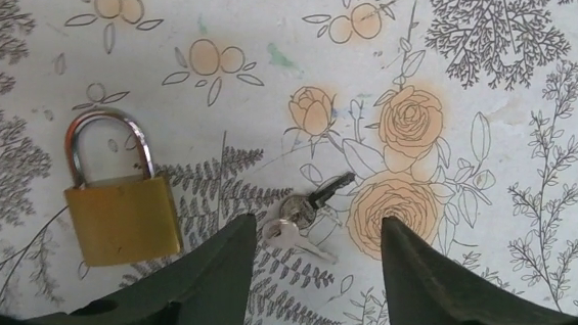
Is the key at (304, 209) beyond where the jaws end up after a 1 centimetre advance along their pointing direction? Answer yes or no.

Yes

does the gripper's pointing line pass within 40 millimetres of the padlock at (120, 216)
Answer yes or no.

No

